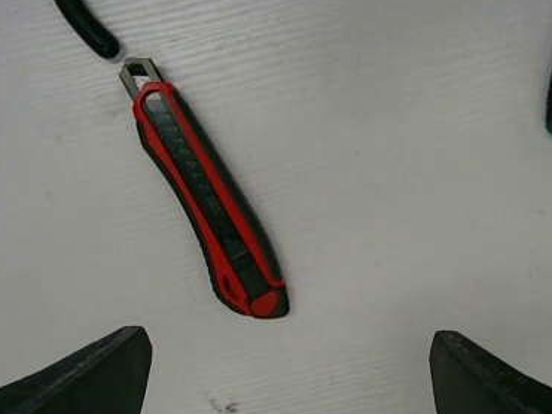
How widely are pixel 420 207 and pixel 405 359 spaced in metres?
0.091

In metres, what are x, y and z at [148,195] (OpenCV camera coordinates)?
(-0.072, -0.006, 0.337)

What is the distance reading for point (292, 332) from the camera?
1.112 ft

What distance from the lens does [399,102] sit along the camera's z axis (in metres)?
0.326

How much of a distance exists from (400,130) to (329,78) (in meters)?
0.049

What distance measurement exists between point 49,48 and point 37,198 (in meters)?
0.082

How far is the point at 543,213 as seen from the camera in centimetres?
32.6

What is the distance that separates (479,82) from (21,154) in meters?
0.258

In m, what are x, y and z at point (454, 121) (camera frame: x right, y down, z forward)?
(0.099, -0.047, 0.325)

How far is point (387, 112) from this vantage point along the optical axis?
1.072ft

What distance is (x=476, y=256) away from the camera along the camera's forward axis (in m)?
0.330

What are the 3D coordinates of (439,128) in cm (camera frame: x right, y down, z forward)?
(9.1, -4.3, 32.6)

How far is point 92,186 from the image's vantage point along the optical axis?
1.111 feet

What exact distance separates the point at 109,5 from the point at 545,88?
9.51 inches

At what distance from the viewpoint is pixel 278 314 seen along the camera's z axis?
32.9cm

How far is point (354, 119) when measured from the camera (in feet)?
1.075

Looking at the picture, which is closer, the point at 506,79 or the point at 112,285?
the point at 506,79

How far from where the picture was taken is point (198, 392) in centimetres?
34.5
